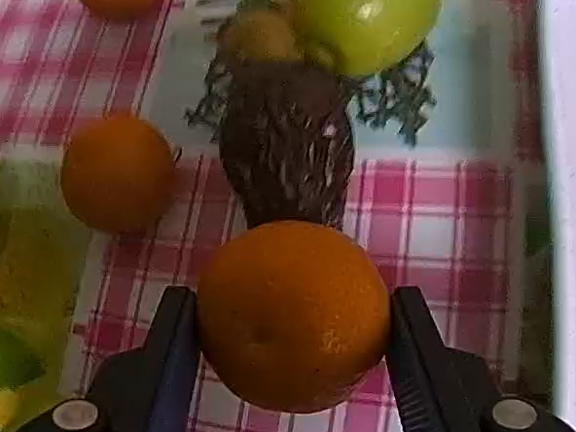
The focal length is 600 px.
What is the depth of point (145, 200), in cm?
16.4
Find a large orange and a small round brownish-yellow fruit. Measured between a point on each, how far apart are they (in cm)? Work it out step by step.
Large orange: pixel (291, 300), depth ≈ 10.1 cm
Small round brownish-yellow fruit: pixel (119, 163), depth ≈ 16.1 cm
Gap in the image plane ≈ 5.2 cm
Depth gap = 16.1 - 10.1 = 6.0 cm
Total distance = sqrt(gap in the image plane^2 + depth gap^2) = sqrt(5.2^2 + 6.0^2) = 7.9 cm
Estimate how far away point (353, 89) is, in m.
0.184
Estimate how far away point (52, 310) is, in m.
0.177
